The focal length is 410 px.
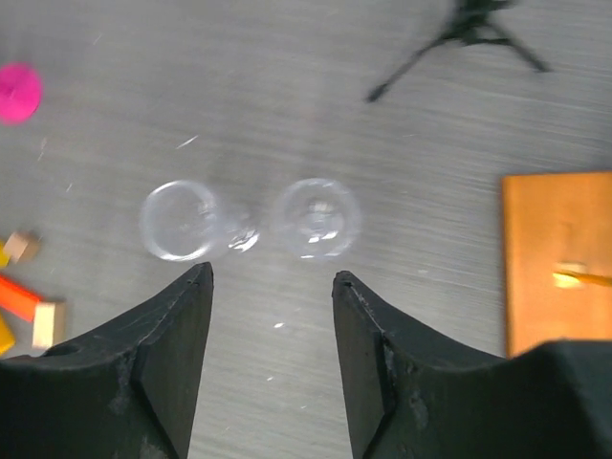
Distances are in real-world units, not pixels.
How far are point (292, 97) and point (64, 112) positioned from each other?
0.933 feet

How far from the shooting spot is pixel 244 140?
48.1 centimetres

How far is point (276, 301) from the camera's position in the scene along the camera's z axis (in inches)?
18.69

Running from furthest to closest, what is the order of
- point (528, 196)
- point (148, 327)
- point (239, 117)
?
1. point (239, 117)
2. point (528, 196)
3. point (148, 327)

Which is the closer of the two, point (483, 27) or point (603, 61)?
point (483, 27)

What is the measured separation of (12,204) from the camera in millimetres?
493

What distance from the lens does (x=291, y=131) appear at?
47.8 cm

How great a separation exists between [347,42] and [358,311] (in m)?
0.442

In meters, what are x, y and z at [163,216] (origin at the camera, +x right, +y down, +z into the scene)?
(-0.110, -0.010, 0.314)

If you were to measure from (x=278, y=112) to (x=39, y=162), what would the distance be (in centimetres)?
30.6

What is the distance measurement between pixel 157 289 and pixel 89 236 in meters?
0.108

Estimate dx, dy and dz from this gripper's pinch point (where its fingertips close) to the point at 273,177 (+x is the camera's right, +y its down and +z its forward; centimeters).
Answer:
(-2.5, -7.8, 32.9)

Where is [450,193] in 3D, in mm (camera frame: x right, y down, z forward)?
(159, -40, 468)

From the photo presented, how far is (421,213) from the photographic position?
469 mm

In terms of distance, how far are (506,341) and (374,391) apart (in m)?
0.429

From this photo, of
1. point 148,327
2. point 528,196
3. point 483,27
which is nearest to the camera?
point 148,327

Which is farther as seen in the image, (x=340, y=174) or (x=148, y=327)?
(x=340, y=174)

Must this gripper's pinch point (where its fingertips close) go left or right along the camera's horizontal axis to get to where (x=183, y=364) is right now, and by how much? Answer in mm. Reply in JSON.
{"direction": "left", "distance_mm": 19}

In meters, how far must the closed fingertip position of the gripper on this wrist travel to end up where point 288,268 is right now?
0.327

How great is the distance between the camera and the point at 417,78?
1.552 feet

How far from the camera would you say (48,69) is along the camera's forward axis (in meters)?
0.495

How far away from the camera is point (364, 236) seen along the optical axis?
0.471 m

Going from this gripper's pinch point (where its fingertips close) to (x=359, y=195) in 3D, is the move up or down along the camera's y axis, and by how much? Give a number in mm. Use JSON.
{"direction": "up", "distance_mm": 56}

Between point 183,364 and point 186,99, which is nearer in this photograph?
point 183,364

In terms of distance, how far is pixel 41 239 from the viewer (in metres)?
0.490

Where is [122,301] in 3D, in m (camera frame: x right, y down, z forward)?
(-0.221, 0.087, 0.483)

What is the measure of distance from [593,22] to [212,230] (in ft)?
1.541
